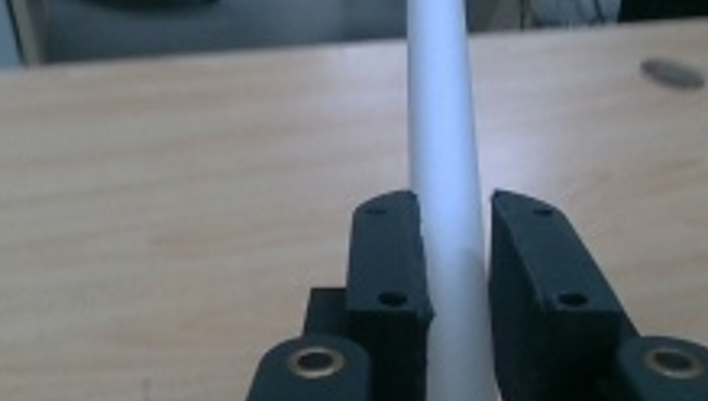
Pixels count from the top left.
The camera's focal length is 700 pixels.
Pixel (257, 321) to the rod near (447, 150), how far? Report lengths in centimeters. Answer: 20.2
